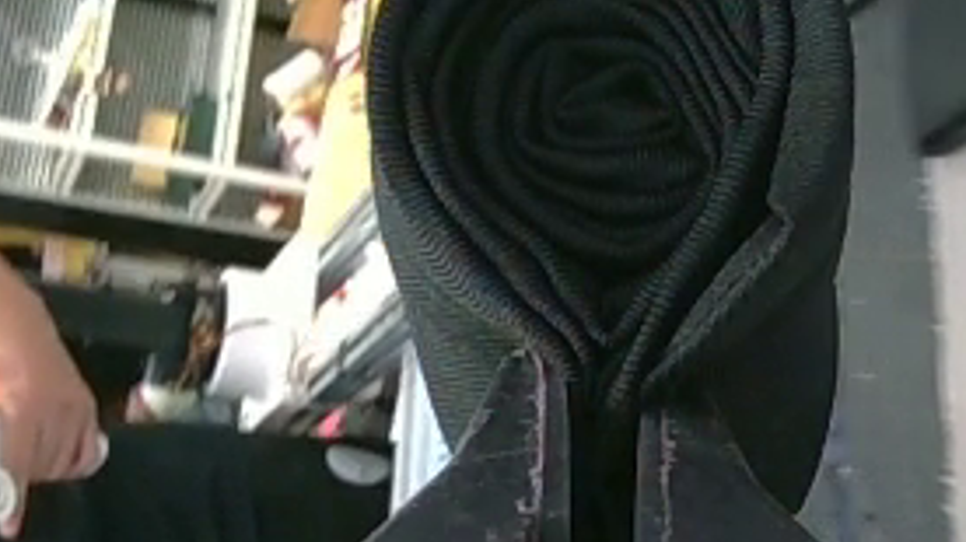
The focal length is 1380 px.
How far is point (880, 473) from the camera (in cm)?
48.6
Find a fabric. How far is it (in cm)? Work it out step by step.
Position in the image: (614, 33)
Edges: (386, 247), (844, 213)
Apparent size = √((844 - 386)² + (247 - 213)²) = 459 px
Actual size ≈ 4.9 cm
Depth = focal length × actual size / apparent size = 1380 × 4.9 / 459 = 14.7 cm
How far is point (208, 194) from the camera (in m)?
4.092
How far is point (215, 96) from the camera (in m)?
4.198
